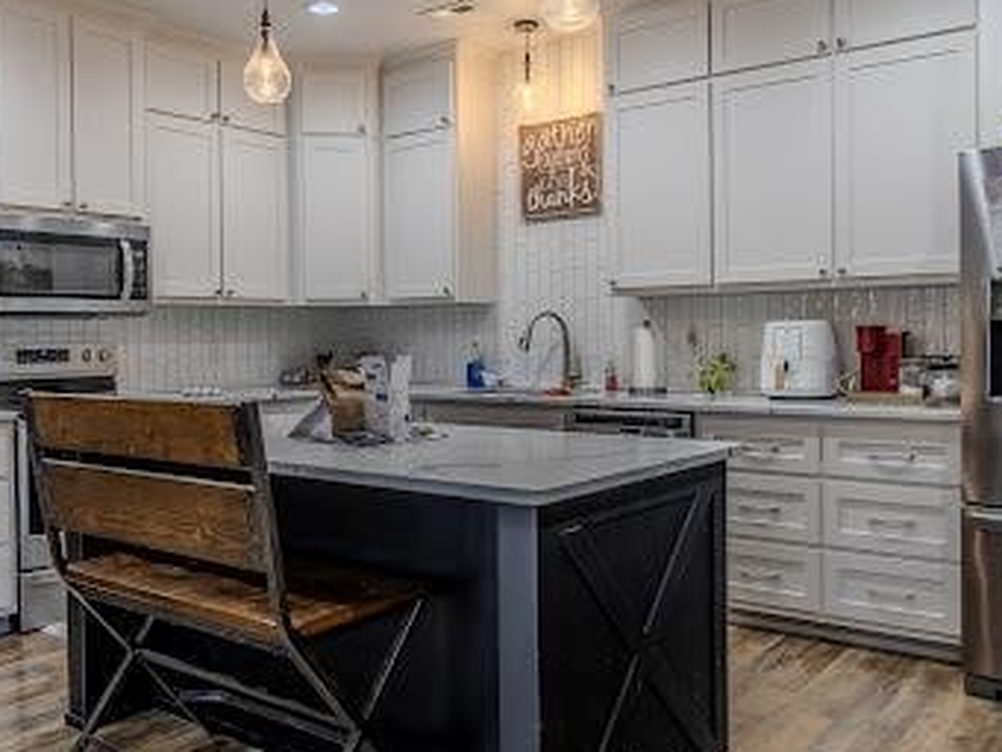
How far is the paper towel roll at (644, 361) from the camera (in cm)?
462.1
